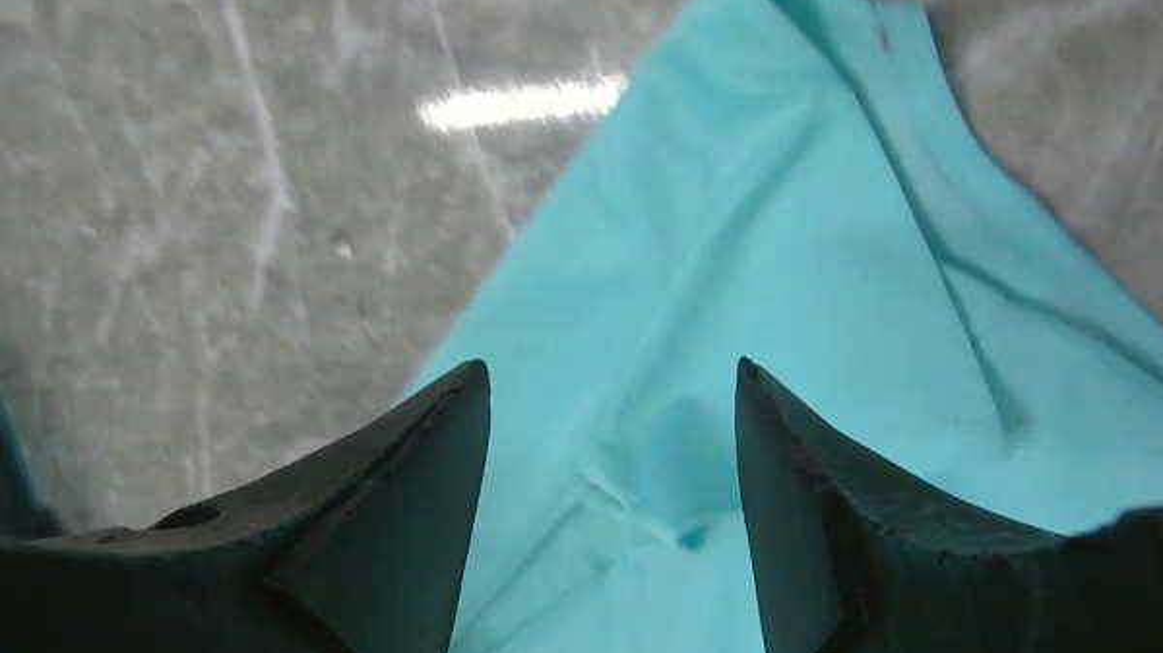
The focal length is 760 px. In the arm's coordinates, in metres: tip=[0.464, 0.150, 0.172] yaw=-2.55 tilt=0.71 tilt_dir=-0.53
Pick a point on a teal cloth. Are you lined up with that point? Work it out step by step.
Teal cloth: pixel (785, 202)
Spot straight below the gripper: (770, 240)
Gap right in the picture ≈ 0.006 m
Gap up in the picture ≈ 0.016 m
Picture right, in the arm's axes = (cos(yaw), sin(yaw)) = (cos(-2.55), sin(-2.55)) = (-0.830, -0.558)
Picture up, in the arm's axes = (-sin(yaw), cos(yaw)) = (0.558, -0.830)
Move = gap right · picture right + gap up · picture up = 0.006 · (-0.830, -0.558) + 0.016 · (0.558, -0.830) = (0.004, -0.017) m
New position = tip + move = (0.464, 0.150) + (0.004, -0.017) = (0.468, 0.133) m
Distance to move = √(0.004² + (-0.017)²) = 0.017 m
Lined up (within 0.02 m)? 0.017 < 0.02, so yes
